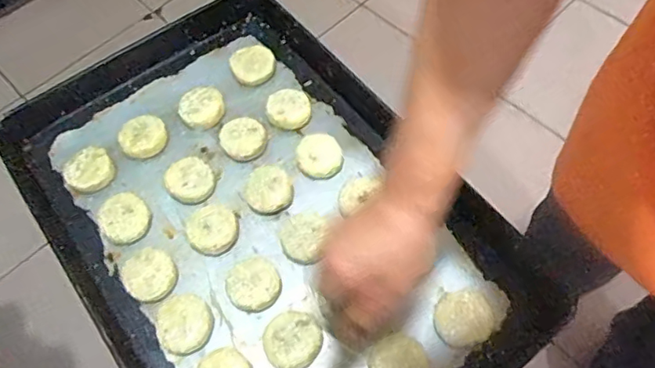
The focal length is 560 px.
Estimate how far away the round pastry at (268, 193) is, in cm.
65.9
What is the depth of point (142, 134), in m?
0.692
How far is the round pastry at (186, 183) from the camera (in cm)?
66.6
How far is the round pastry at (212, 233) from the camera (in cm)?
63.4
